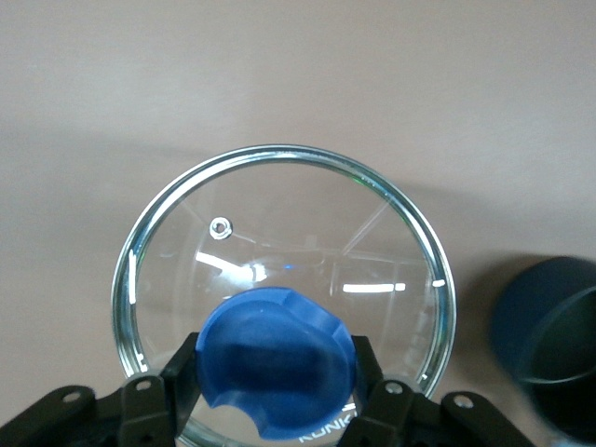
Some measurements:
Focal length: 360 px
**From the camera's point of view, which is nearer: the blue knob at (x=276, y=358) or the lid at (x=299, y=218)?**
The blue knob.

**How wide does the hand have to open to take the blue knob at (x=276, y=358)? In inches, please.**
Roughly 2.3 in.

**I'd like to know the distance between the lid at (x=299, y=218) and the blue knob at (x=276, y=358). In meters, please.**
Roughly 0.233 m.

